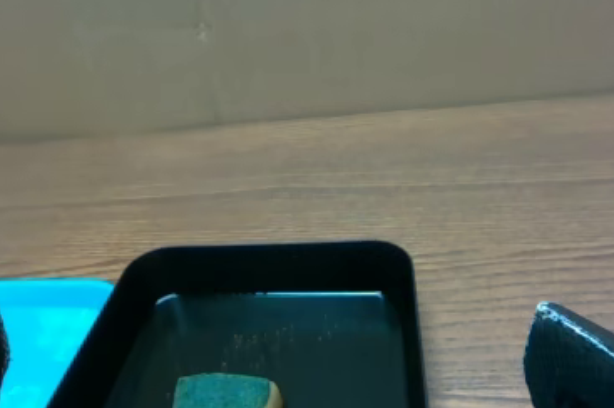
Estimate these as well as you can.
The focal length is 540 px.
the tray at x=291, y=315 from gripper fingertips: 26.9cm
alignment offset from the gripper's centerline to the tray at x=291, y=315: right 1.7cm, down 18.2cm
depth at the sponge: 26.3cm
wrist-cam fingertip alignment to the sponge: left 1.7cm, down 15.9cm
